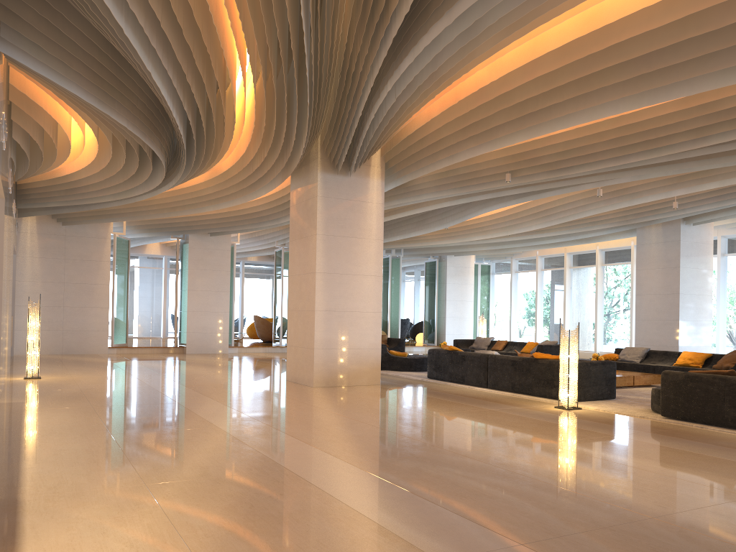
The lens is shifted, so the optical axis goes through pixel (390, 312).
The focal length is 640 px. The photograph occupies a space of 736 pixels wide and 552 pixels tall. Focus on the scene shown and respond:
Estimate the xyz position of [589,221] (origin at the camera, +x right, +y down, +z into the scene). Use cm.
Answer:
(498, -227, 1591)

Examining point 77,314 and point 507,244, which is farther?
point 507,244

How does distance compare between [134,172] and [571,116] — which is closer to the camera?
[571,116]

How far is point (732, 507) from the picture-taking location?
3978 mm

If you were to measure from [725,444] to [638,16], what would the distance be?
4.13 metres

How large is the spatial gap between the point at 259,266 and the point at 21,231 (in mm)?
11555

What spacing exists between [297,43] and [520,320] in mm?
18063

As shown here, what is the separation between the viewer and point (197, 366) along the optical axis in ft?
46.1

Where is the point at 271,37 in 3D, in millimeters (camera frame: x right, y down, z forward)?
(-1211, -2804, 6498)

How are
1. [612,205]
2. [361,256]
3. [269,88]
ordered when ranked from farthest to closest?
1. [612,205]
2. [361,256]
3. [269,88]

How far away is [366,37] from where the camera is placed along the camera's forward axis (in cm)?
608

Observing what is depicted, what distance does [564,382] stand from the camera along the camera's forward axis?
8378mm

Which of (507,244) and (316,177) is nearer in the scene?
(316,177)

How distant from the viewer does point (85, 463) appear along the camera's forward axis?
4788mm

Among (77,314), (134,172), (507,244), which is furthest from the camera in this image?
(507,244)

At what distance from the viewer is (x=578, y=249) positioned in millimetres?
20982

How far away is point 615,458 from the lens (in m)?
5.35

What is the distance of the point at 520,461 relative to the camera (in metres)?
5.17

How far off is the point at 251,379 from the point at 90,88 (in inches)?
227

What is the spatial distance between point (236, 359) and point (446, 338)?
8841mm

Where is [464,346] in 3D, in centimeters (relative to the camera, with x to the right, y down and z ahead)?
(218, 100, 1866)

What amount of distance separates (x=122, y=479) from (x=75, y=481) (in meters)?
0.30

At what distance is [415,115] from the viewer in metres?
9.02
